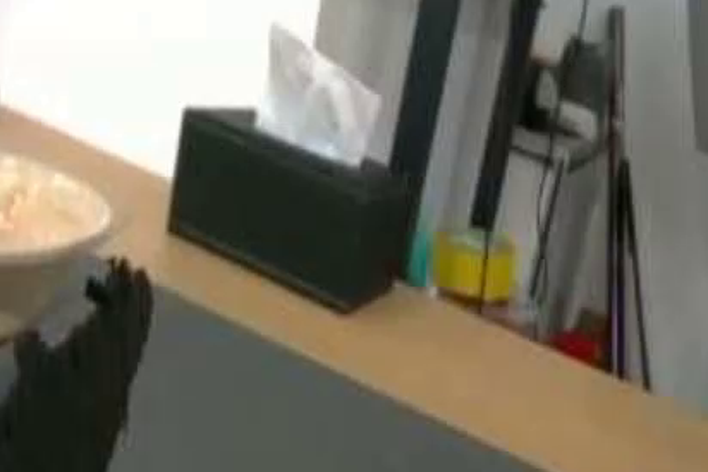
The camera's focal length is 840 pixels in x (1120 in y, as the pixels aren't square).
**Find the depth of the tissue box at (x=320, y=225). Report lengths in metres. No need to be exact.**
0.76 m

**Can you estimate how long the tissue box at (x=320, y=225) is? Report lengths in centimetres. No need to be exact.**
23 cm

